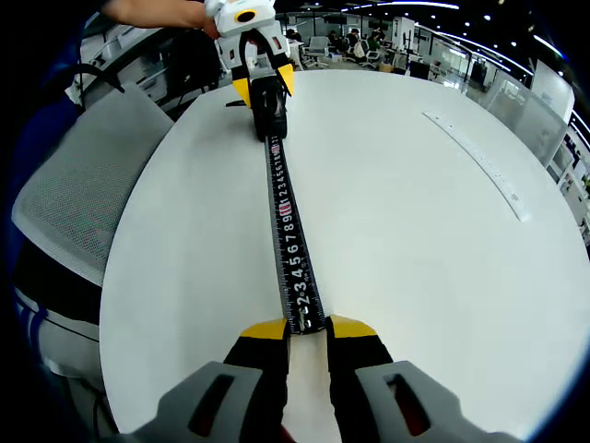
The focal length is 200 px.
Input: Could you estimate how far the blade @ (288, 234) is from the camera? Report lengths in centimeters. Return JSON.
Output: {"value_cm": 15.2}
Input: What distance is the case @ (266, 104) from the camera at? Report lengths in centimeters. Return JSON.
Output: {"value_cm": 21.0}
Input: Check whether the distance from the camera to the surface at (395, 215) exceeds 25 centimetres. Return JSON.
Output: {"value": false}
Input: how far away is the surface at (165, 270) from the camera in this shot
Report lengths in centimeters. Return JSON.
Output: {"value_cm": 15.3}
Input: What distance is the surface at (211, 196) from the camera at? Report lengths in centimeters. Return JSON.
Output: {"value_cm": 20.1}
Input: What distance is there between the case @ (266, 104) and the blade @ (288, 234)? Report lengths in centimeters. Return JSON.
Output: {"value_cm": 17.2}
